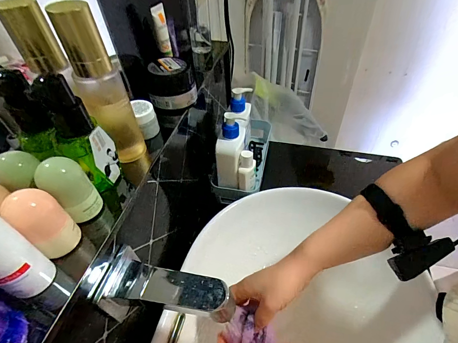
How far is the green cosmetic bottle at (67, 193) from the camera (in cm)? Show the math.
Edge pixels: (41, 162), (98, 214)
True span ≈ 7.2 cm
Span in pixels = √((98 − 41)² + (214 − 162)²) = 77 px
Focal length ≈ 280 px
Depth = focal length × true span ÷ span in pixels = 280 × 7.2 ÷ 77 = 26.2 cm
